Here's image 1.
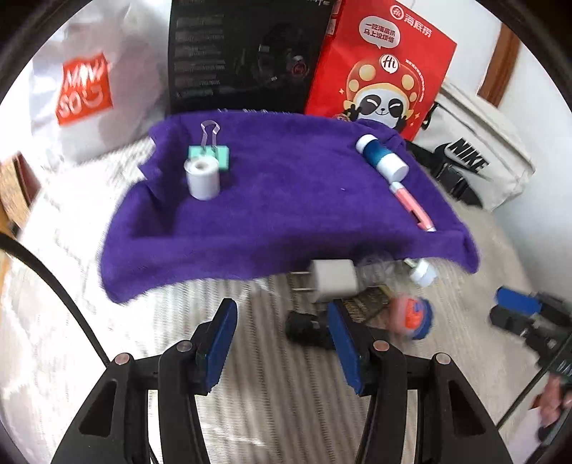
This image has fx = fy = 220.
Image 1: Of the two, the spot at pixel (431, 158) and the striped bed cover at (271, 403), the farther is the spot at pixel (431, 158).
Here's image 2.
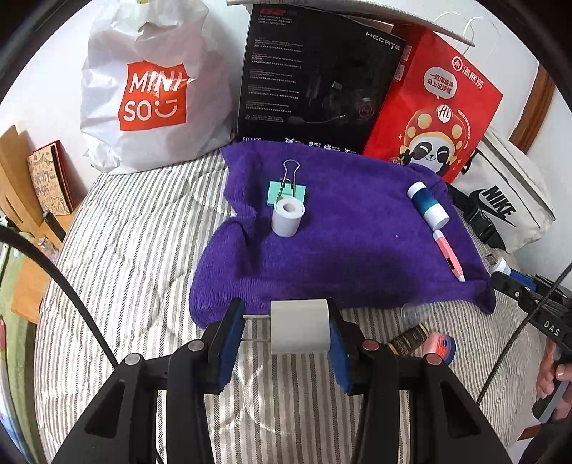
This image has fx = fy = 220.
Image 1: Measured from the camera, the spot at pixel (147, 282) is 13.6 centimetres away.
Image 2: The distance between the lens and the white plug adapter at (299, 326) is 9.9 centimetres.
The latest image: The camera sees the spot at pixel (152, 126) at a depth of 19.0 centimetres.
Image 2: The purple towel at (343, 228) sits 24.6 centimetres from the camera.
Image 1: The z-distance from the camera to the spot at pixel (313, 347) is 14.2 centimetres.
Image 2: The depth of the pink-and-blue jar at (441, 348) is 16.3 centimetres.
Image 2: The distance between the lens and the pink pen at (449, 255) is 24.5 centimetres.
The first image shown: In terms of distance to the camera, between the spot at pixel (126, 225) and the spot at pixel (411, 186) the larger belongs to the spot at pixel (411, 186).
